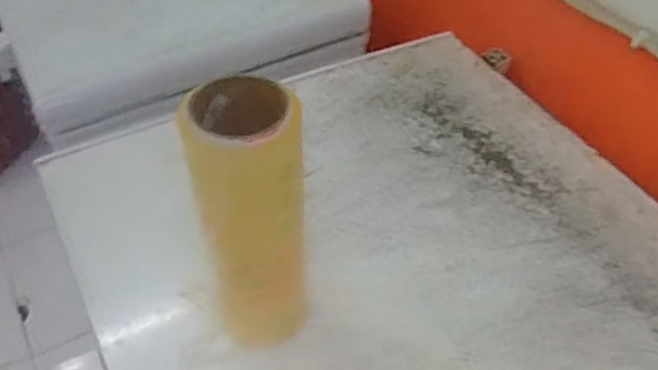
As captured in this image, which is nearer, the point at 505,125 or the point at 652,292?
the point at 652,292

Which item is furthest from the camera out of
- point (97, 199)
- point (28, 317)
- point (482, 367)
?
point (28, 317)

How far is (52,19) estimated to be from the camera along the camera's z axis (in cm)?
126.3

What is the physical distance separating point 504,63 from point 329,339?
0.706 meters

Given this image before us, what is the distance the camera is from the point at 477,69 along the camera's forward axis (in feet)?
3.684

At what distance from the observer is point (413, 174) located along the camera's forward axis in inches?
35.62

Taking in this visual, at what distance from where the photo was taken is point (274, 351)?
0.672m

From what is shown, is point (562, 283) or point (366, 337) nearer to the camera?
point (366, 337)

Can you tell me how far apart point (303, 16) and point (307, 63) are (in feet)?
0.304

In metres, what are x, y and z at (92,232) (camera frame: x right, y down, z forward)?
(-0.344, 0.068, 0.897)

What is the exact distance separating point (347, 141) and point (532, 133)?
0.995 ft

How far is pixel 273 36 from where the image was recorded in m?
1.202

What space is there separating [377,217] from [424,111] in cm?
26.4

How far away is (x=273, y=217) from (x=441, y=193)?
393 mm

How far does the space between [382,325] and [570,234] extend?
30.6 cm

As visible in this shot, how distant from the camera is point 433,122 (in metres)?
1.001

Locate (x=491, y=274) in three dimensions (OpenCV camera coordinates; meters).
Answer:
(0.206, 0.114, 0.786)

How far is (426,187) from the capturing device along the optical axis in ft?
2.907

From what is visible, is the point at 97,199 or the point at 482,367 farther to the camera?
the point at 97,199

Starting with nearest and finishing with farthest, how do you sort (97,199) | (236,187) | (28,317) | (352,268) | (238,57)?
1. (236,187)
2. (352,268)
3. (97,199)
4. (238,57)
5. (28,317)

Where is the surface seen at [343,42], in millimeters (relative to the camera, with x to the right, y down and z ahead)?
(30, -292, 1269)

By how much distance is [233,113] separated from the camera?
55.4cm

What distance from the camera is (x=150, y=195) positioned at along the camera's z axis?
0.961m
